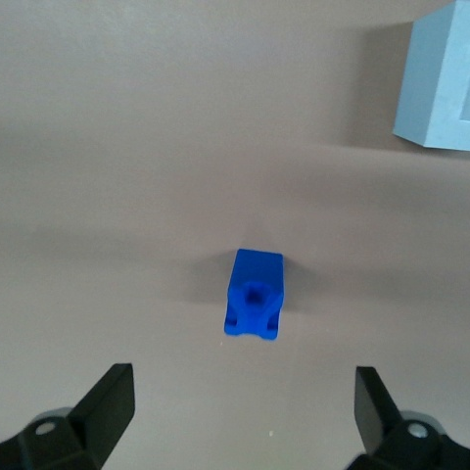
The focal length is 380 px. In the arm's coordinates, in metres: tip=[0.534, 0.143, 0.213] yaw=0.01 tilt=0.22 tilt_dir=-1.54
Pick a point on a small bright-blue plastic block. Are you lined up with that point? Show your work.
Small bright-blue plastic block: pixel (256, 284)
Going straight down, the gripper lands at: (263, 212)
Error right in the picture ≈ -0.006 m
Error up in the picture ≈ -0.044 m
Picture right, in the arm's axes = (cos(yaw), sin(yaw)) = (cos(0.01), sin(0.01)) = (1.000, 0.010)
Picture up, in the arm's axes = (-sin(yaw), cos(yaw)) = (-0.010, 1.000)
Move = error right × picture right + error up × picture up = -0.006 × (1.000, 0.010) + (-0.044) × (-0.010, 1.000) = (-0.006, -0.044) m
Goal = tip + move = (0.534, 0.143) + (-0.006, -0.044) = (0.528, 0.099) m
Distance to move = √((-0.006)² + (-0.044)²) = 0.044 m
Lined up (within 0.02 m)? 0.044 ≥ 0.02, so no
